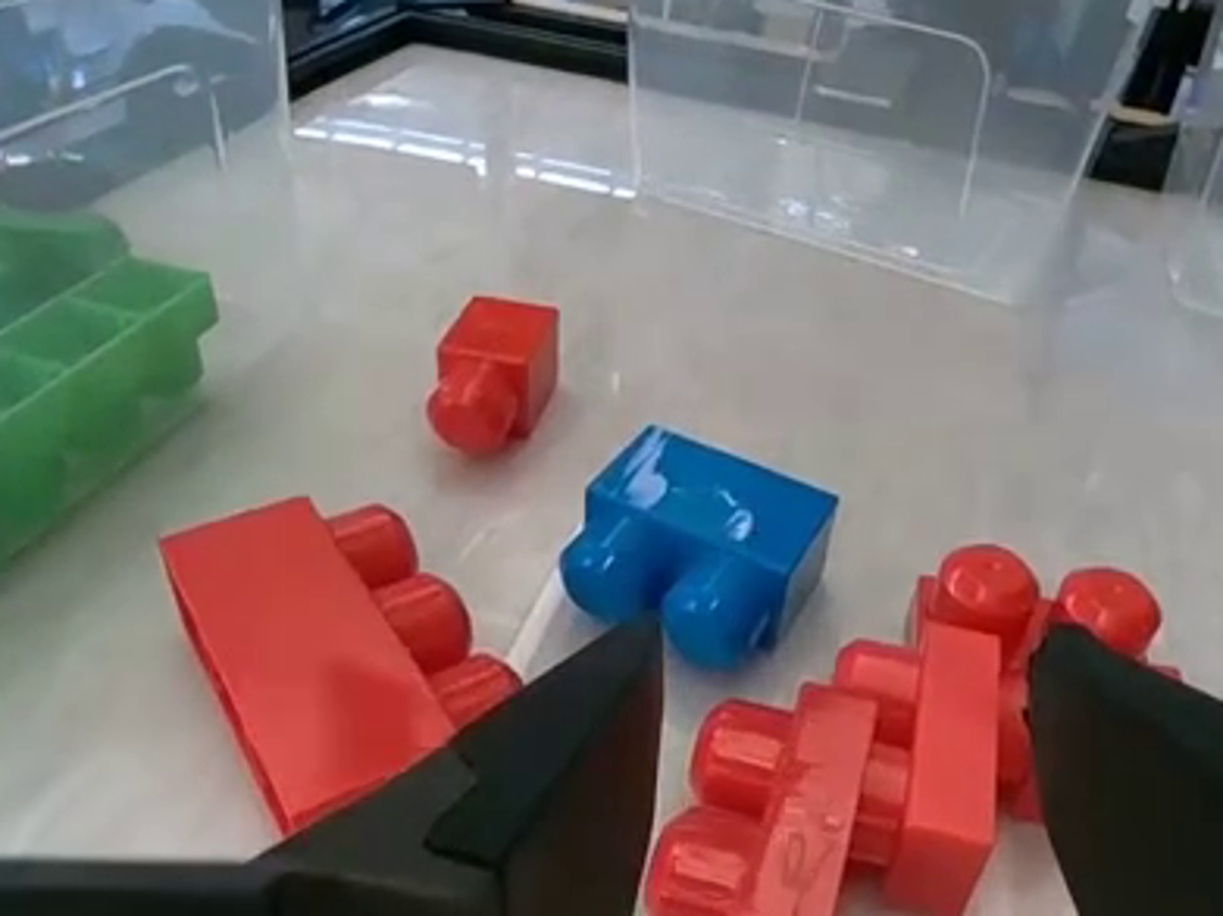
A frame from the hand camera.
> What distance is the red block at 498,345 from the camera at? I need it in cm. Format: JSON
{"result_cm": 34}
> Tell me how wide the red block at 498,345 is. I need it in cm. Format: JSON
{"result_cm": 4}
